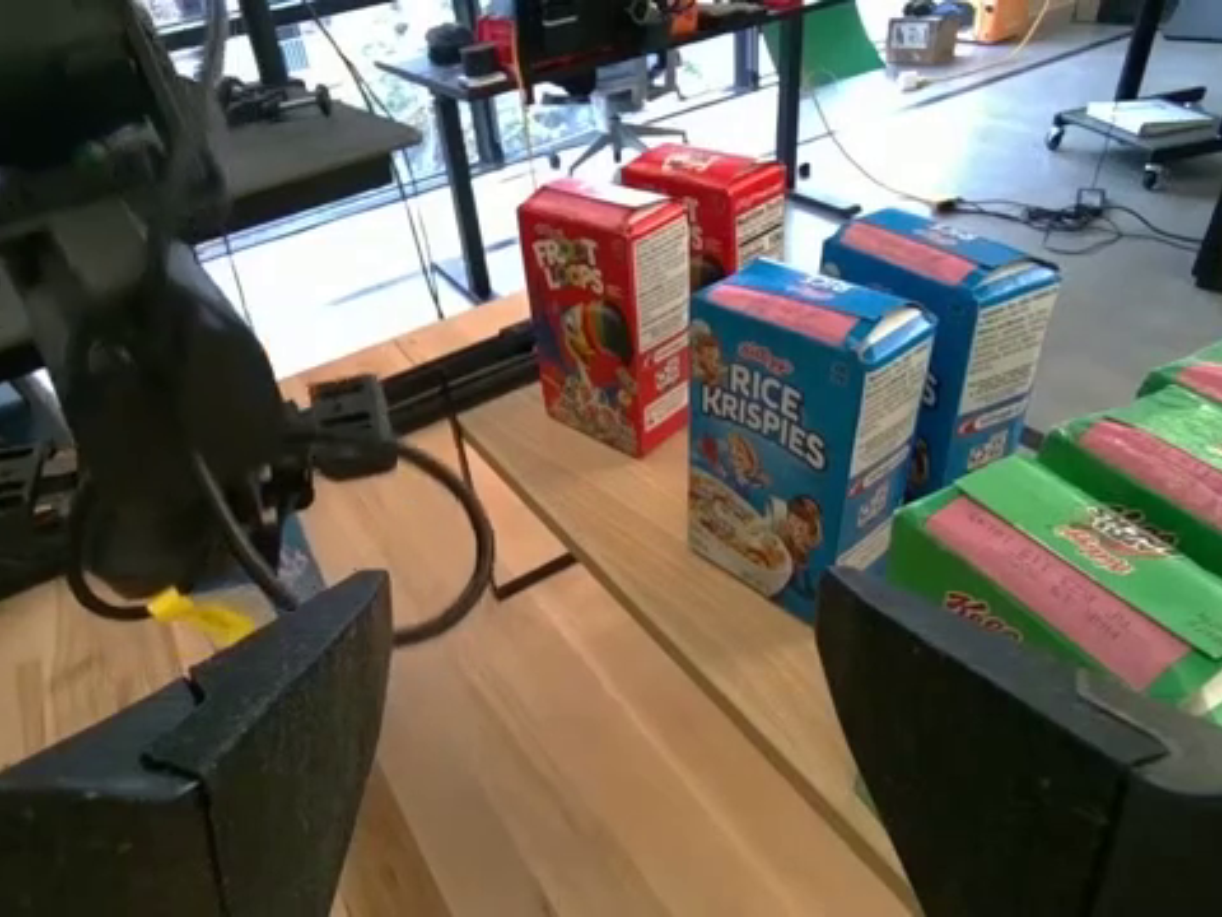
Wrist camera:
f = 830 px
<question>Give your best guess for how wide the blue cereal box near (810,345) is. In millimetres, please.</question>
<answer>79 mm</answer>
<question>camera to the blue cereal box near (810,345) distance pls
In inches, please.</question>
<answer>10.4 in</answer>
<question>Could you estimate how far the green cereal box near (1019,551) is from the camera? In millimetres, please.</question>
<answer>175 mm</answer>
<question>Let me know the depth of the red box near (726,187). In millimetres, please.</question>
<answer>386 mm</answer>
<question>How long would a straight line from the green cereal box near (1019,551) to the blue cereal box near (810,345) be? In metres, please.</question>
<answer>0.106 m</answer>
